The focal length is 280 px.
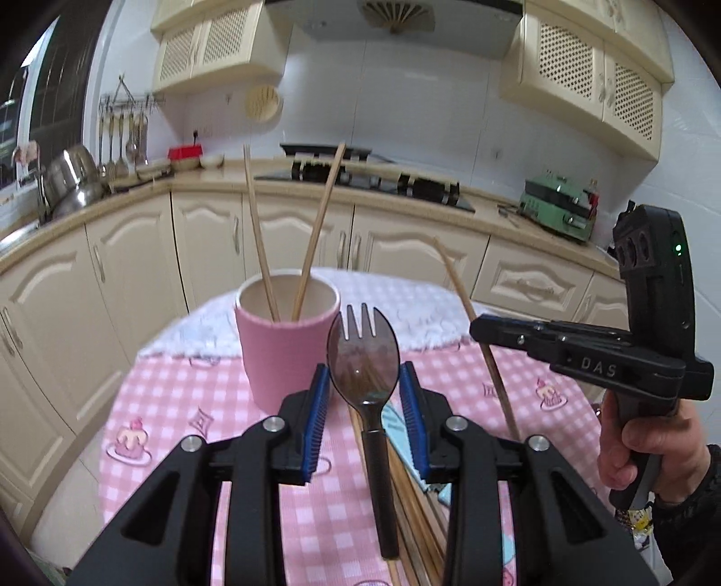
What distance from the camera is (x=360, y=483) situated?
186 mm

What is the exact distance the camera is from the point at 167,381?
0.233 meters

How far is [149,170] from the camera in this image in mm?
1030

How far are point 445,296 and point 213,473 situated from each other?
1.458 ft

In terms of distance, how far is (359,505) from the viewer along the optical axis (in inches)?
6.68

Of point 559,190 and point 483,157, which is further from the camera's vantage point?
point 483,157

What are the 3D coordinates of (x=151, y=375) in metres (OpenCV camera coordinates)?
(-0.234, 0.081, 0.232)

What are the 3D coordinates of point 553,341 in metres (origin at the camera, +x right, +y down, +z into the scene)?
(0.104, 0.022, 0.125)

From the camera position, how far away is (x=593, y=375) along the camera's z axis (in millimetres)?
99

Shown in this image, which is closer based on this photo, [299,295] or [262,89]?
[299,295]

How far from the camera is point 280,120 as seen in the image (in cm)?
120.1

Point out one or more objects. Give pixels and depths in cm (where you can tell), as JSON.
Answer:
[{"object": "pink checked cloth", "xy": [180, 406], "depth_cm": 21.4}, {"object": "white fluffy cloth", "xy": [406, 289], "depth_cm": 46.4}, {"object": "stove", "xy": [383, 180]}, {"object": "pink cup", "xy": [289, 347], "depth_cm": 18.4}, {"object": "dark see-through spork", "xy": [363, 356]}]

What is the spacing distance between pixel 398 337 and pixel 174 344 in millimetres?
284

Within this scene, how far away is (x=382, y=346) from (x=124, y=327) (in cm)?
117.9

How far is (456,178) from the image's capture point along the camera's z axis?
3.851ft

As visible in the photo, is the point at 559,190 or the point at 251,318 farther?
the point at 559,190

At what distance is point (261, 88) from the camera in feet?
3.575

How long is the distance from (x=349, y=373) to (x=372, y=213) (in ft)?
2.382
